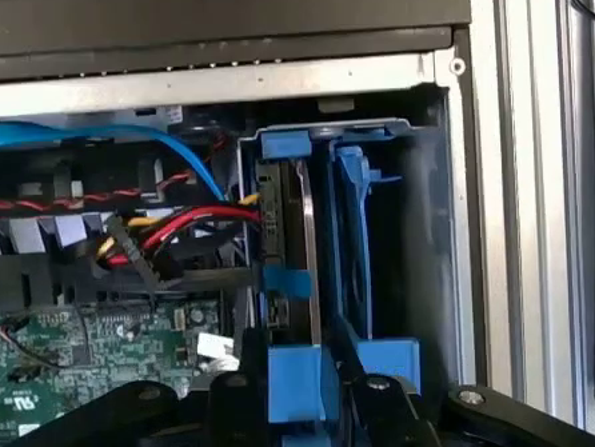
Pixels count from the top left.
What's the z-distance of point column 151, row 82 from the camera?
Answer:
about 15.9 cm
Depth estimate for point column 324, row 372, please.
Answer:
about 17.8 cm
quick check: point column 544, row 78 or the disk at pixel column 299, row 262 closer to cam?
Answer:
the disk at pixel column 299, row 262
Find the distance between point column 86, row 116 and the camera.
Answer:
about 16.7 cm
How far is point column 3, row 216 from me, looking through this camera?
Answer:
about 22.1 cm
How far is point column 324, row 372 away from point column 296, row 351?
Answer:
about 1.2 cm
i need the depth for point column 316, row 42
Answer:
about 16.2 cm
